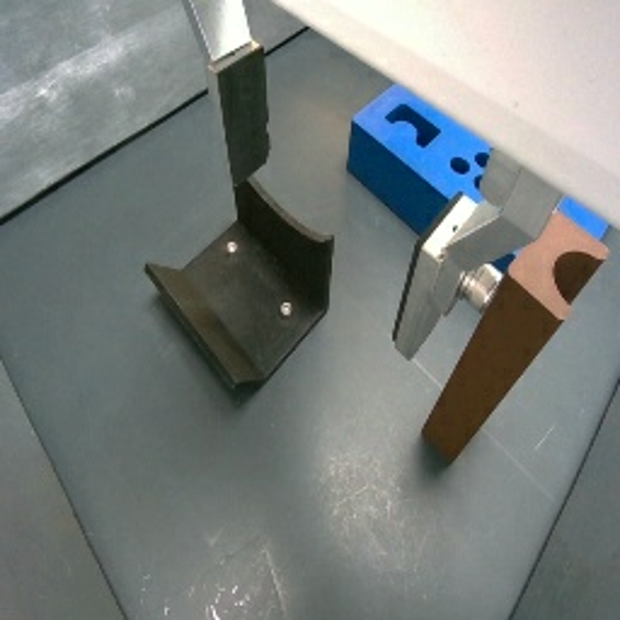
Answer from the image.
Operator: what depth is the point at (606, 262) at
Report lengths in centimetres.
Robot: 37.2
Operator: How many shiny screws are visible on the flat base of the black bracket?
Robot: There are two screws.
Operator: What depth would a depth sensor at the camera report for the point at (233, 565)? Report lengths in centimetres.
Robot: 25.7
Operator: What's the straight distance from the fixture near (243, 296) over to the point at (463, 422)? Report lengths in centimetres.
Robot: 19.7
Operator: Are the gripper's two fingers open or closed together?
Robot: The gripper's fingers are open.
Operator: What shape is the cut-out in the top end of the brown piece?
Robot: A rounded, semicircular notch
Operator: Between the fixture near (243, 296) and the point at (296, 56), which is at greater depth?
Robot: point at (296, 56)
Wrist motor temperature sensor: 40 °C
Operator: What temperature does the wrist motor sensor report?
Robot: The wrist motor sensor reports 40 °C.
